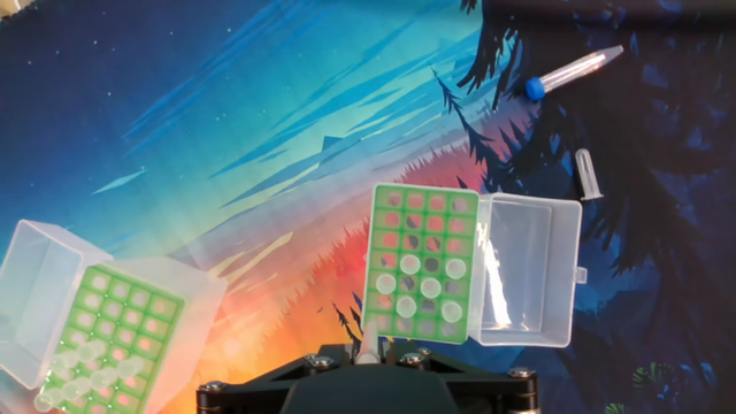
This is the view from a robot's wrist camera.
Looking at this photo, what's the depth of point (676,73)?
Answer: I'd say 0.546 meters.
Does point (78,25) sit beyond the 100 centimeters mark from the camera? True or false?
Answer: False.
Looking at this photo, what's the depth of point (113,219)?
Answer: 0.569 meters.
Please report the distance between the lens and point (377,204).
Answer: That's 0.425 meters.
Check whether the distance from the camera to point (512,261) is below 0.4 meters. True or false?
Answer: False.
